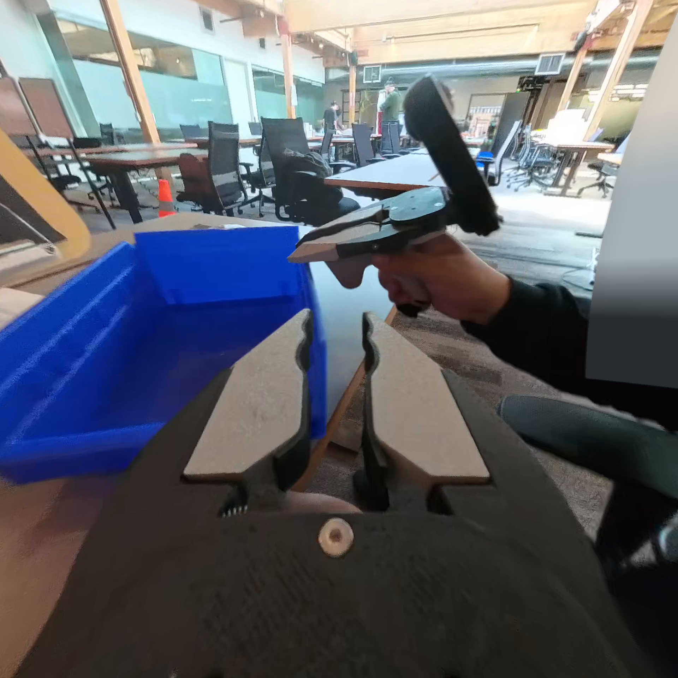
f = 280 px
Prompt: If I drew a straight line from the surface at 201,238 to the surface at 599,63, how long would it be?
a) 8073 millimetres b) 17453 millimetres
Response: a) 8073 millimetres

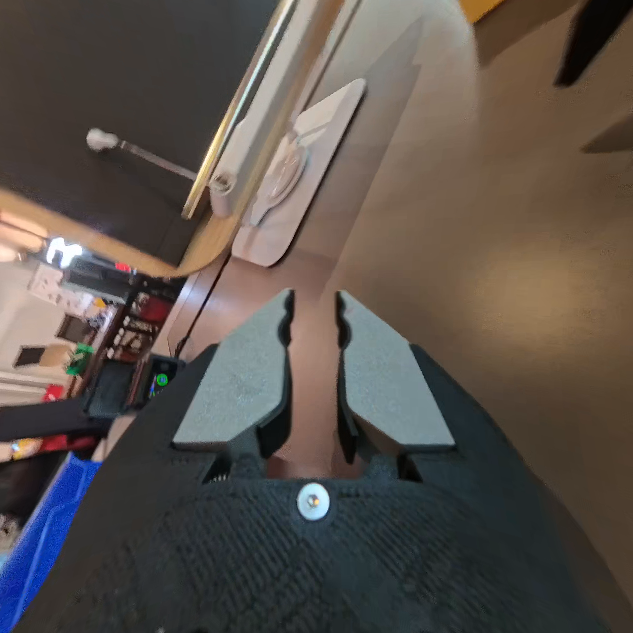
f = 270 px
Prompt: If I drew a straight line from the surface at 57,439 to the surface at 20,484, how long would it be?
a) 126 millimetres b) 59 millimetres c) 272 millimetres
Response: c) 272 millimetres

